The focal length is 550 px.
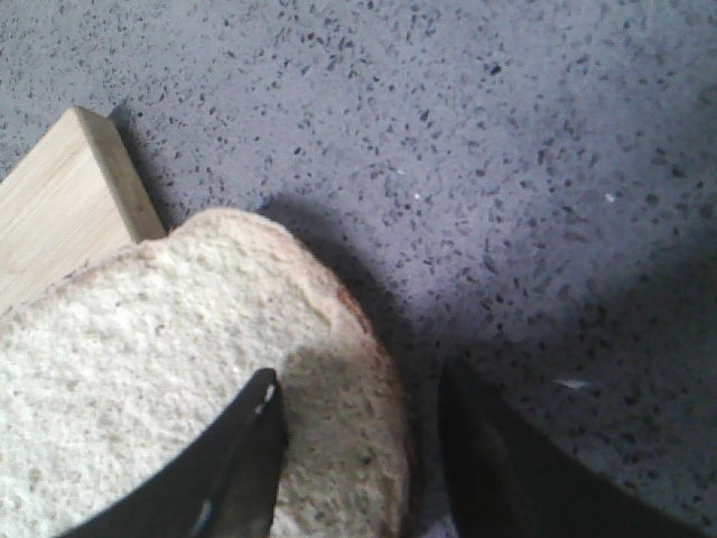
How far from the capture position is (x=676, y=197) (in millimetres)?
118

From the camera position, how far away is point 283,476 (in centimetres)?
10.7

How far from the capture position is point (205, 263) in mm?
127

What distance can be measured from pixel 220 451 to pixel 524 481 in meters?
0.043

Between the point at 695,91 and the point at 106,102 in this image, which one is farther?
the point at 106,102

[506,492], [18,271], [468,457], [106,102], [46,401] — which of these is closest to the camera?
[506,492]

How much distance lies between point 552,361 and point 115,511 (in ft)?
0.302

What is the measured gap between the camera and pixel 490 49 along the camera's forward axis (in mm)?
143

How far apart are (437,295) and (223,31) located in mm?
120

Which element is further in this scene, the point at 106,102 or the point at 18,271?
the point at 106,102

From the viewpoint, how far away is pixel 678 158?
119 millimetres

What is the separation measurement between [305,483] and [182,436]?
32mm

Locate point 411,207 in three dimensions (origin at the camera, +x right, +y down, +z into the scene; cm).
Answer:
(1.5, -1.3, 14.5)

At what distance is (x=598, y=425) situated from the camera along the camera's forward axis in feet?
0.384

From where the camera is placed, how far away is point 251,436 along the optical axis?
86 mm

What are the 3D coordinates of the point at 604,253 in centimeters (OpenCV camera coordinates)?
(5.5, -0.1, 12.2)

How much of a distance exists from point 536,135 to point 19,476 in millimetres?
155

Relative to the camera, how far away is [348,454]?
10.6 centimetres

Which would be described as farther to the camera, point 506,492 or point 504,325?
point 504,325

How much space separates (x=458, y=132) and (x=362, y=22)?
0.049 meters

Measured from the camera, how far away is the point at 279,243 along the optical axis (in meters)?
0.125

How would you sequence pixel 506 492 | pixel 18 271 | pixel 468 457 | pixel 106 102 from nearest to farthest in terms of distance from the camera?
pixel 506 492
pixel 468 457
pixel 18 271
pixel 106 102

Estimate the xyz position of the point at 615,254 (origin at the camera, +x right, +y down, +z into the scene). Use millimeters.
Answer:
(57, 0, 121)
